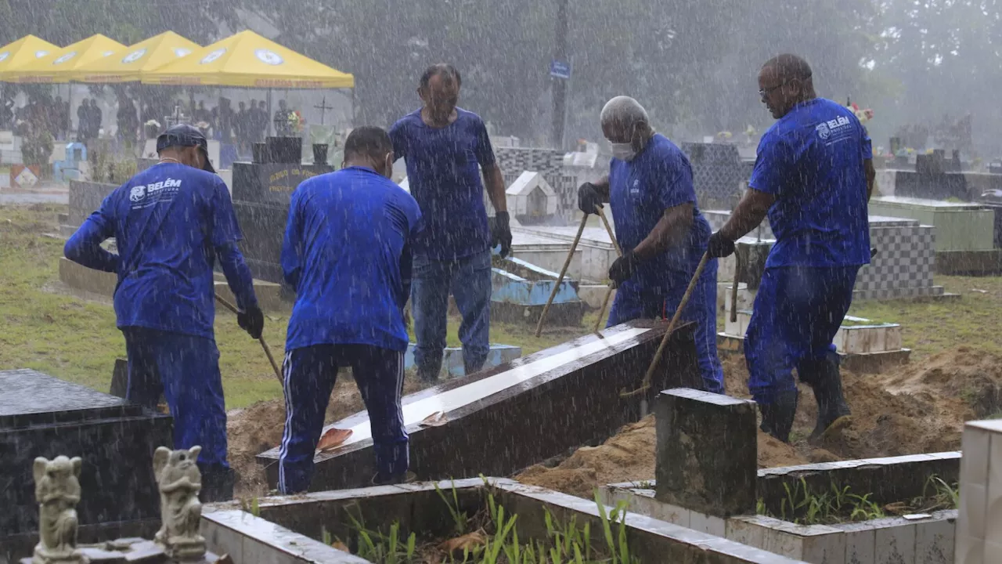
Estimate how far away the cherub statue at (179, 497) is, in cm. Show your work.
Edge pixels: (178, 449), (181, 562)
Actual size ~ 23.8 cm
Size in the image = sqrt((181 - 178)**2 + (562 - 449)**2) = 113 px
Focal length ~ 1310 px
Depth = focal length * actual size / size in the image = 1310 * 23.8 / 113 = 275.9 cm
